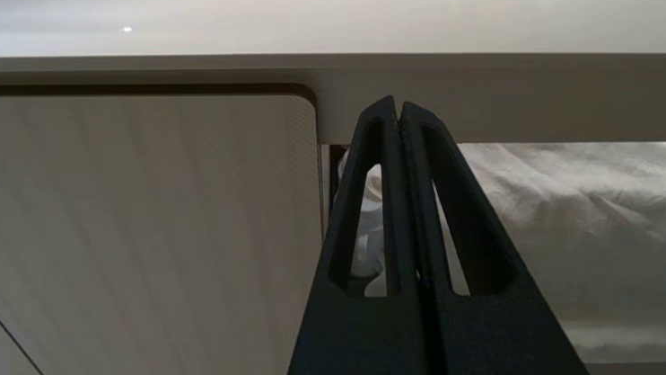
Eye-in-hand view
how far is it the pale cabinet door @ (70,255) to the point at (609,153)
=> 69.7 cm
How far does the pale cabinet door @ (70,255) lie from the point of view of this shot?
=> 64.0 cm
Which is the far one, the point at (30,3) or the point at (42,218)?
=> the point at (42,218)
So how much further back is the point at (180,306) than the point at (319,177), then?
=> 17.2 cm
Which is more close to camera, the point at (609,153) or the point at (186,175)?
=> the point at (186,175)
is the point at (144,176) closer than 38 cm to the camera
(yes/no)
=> no
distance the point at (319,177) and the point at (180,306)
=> 28.3 cm
